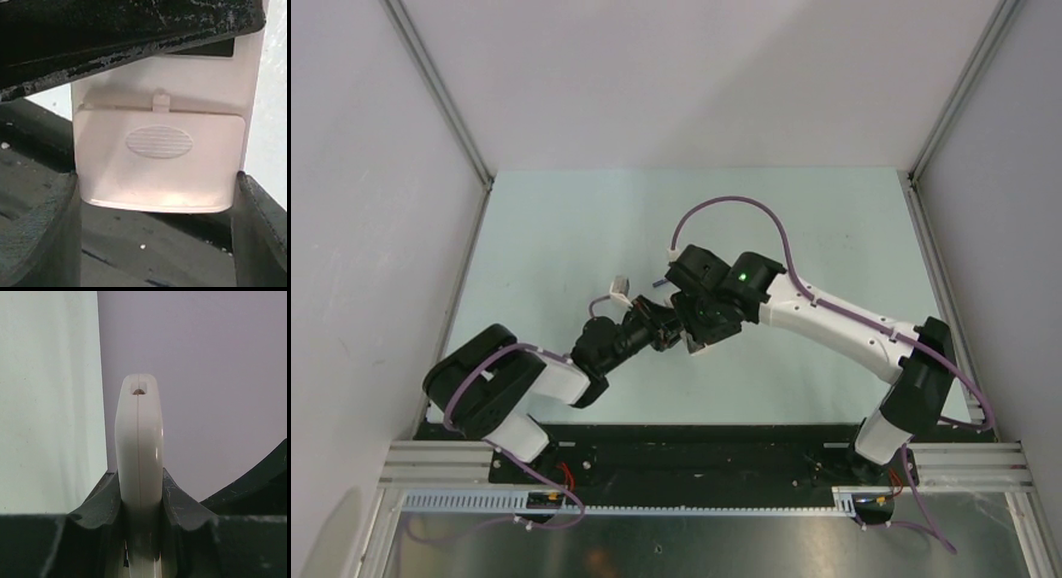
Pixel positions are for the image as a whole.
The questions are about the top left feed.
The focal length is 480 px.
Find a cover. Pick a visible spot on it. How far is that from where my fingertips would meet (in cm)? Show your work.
Where the fingertips would meet: pixel (161, 183), depth ≈ 14.9 cm
Cover: pixel (159, 153), depth ≈ 14.2 cm
Forward = object depth - fingertip depth = 14.2 - 14.9 = -0.7 cm
Right of the fingertips ≈ -0.1 cm
Down from the fingertips ≈ -1.0 cm
Distance = √(forward² + right² + down²) = √((-0.7)² + (-0.1)² + (-1.0)²) = 1.2 cm
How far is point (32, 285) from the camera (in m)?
0.074
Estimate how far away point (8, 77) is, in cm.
12.1
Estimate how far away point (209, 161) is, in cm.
14.3
